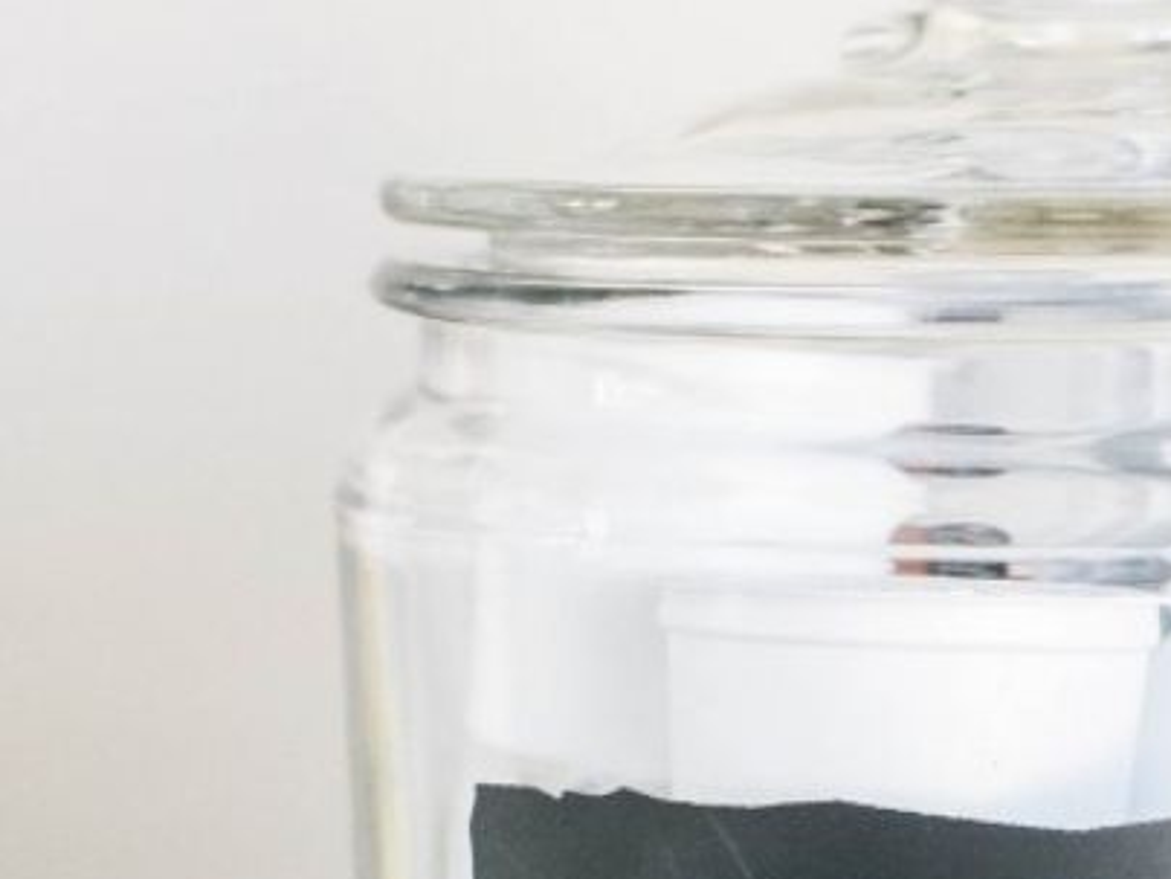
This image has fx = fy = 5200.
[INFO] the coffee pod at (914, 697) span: 0.05 m
